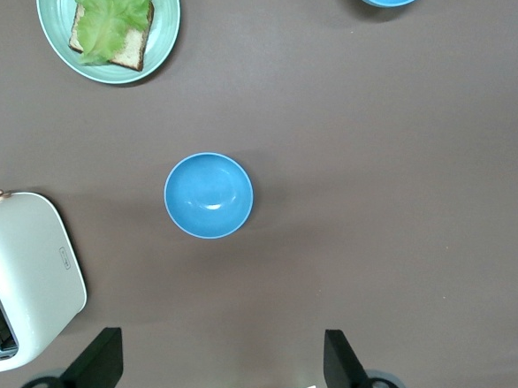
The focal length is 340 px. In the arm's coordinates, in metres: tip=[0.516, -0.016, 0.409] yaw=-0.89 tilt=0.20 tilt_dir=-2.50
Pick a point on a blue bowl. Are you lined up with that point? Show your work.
Blue bowl: pixel (207, 190)
Spot straight below the gripper: (241, 176)
Offset right in the image ≈ -0.057 m
Offset up in the image ≈ -0.026 m
Image right, in the arm's axes = (cos(yaw), sin(yaw)) = (cos(-0.89), sin(-0.89)) = (0.629, -0.777)
Image up, in the arm's axes = (-sin(yaw), cos(yaw)) = (0.777, 0.629)
Move = offset right × image right + offset up × image up = -0.057 × (0.629, -0.777) + (-0.026) × (0.777, 0.629) = (-0.056, 0.028) m
Target = tip + move = (0.516, -0.016) + (-0.056, 0.028) = (0.460, 0.012) m
Length of the move = √((-0.056)² + 0.028²) = 0.063 m
Lined up (within 0.02 m)? 0.063 ≥ 0.02, so no
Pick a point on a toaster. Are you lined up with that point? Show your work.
Toaster: pixel (23, 285)
Spot straight below the gripper: (241, 176)
Offset right in the image ≈ -0.293 m
Offset up in the image ≈ -0.119 m
Image right, in the arm's axes = (cos(yaw), sin(yaw)) = (cos(-0.89), sin(-0.89)) = (0.629, -0.777)
Image up, in the arm's axes = (-sin(yaw), cos(yaw)) = (0.777, 0.629)
Move = offset right × image right + offset up × image up = -0.293 × (0.629, -0.777) + (-0.119) × (0.777, 0.629) = (-0.277, 0.153) m
Target = tip + move = (0.516, -0.016) + (-0.277, 0.153) = (0.239, 0.137) m
Length of the move = √((-0.277)² + 0.153²) = 0.316 m
Lined up (within 0.02 m)? 0.316 ≥ 0.02, so no
